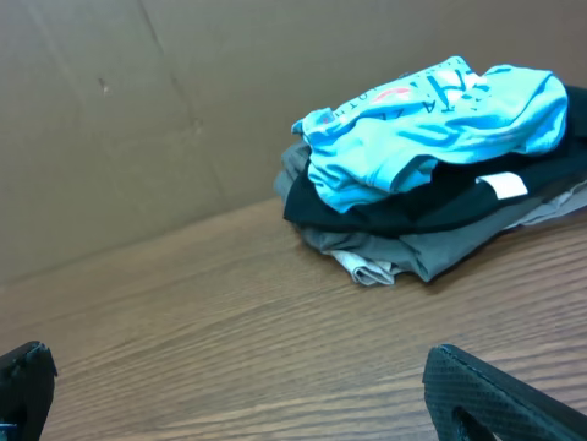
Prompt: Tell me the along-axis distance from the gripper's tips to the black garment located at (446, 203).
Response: 0.251 metres.

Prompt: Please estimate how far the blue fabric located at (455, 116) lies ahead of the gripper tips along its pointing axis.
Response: 0.282 metres.

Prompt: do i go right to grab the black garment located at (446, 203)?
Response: Yes.

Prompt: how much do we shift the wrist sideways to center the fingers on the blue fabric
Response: 0.189 metres right.

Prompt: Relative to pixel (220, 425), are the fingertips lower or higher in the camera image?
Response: Higher.

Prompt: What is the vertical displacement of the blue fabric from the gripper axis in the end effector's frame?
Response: 0.009 metres up.

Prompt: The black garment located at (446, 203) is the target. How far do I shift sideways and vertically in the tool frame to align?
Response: 0.181 metres right, then 0.061 metres down.

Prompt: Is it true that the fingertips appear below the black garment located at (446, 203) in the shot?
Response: Yes.

